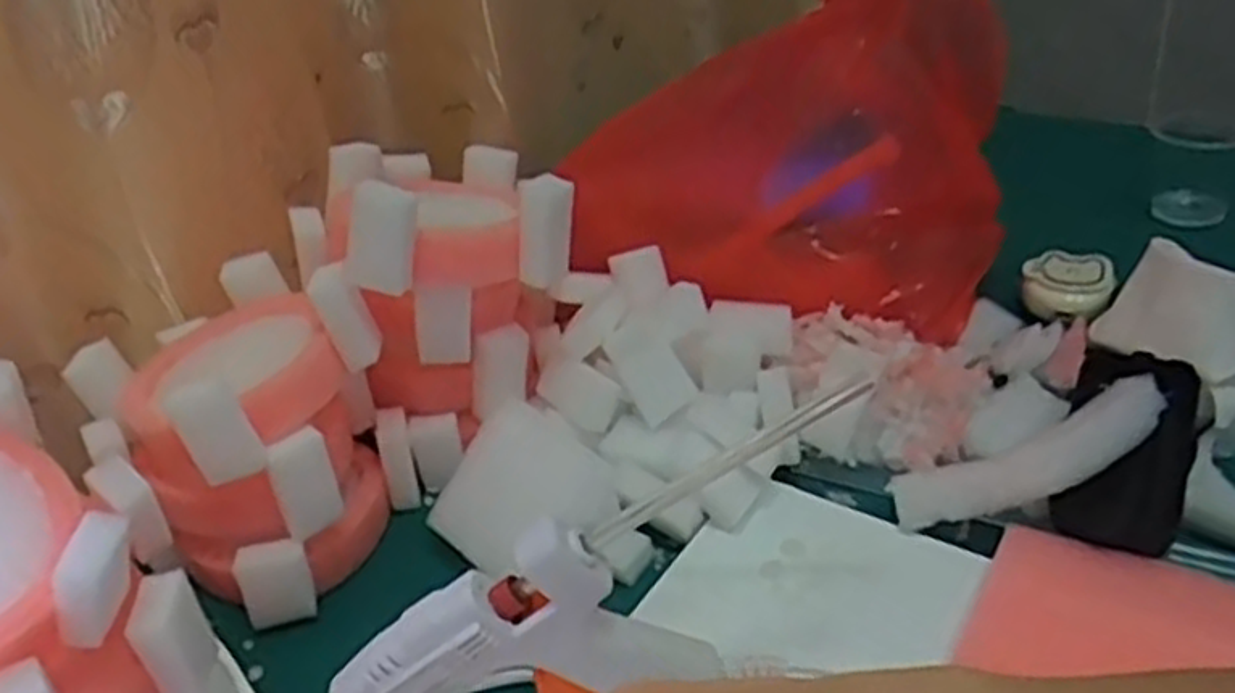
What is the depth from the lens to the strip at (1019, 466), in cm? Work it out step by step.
Edge pixels: (897, 517), (1165, 401)
Real size parallel to the image plane ≈ 13.2 cm
Size in pixels = √((1165 − 897)² + (517 − 401)²) = 292 px
Focal length ≈ 1060 px
Depth = focal length × real size ÷ size in pixels = 1060 × 13.2 ÷ 292 = 47.9 cm
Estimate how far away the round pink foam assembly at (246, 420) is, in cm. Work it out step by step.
Edge pixels: (103, 338), (272, 627)
Real size parallel to the image plane ≈ 15.7 cm
Size in pixels = √((272 − 103)² + (627 − 338)²) = 335 px
Depth = focal length × real size ÷ size in pixels = 1060 × 15.7 ÷ 335 = 49.7 cm
